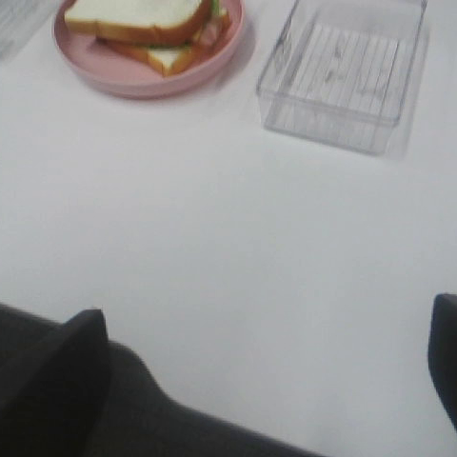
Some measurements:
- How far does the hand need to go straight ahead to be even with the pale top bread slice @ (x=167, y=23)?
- 40.4 centimeters.
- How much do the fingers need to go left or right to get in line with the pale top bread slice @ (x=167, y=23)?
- Left: 8.3 centimeters.
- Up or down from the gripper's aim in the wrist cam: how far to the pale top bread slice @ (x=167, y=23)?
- Up: 7.7 centimeters.
